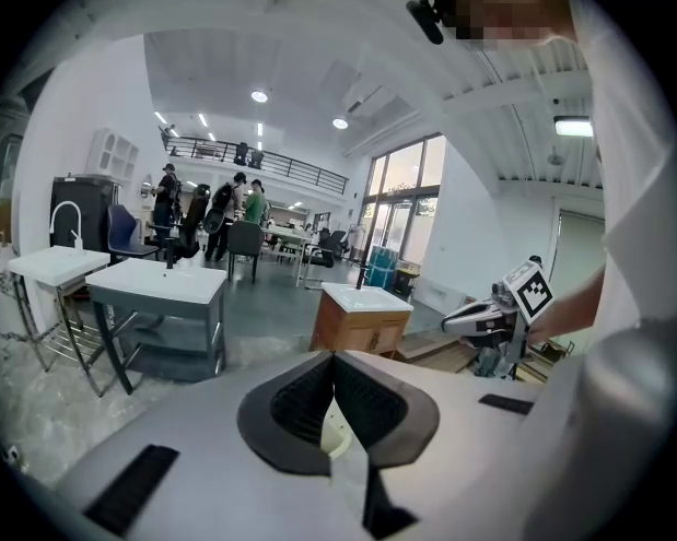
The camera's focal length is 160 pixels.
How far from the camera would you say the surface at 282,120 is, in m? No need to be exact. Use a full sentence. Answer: The distance from the camera to the surface at 282,120 is 4.5 m.
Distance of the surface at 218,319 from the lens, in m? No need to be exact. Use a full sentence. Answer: Along the camera's viewing axis, the surface at 218,319 is 0.9 m out.
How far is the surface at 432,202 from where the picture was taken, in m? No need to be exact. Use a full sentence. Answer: Relative to the camera, the surface at 432,202 sits at a depth of 3.7 m.
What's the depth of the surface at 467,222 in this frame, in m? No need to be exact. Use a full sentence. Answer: The image puts the surface at 467,222 at a depth of 2.7 m.
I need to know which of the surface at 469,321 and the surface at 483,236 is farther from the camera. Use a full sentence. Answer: Of the surface at 469,321 and the surface at 483,236, the more remote from the camera is the surface at 483,236.
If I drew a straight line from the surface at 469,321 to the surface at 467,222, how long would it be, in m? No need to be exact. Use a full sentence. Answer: Measured point to point, the surface at 469,321 and the surface at 467,222 are 3.5 m apart.
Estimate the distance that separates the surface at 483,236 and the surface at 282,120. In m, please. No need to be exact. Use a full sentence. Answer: The actual distance between the surface at 483,236 and the surface at 282,120 is close to 7.0 m.
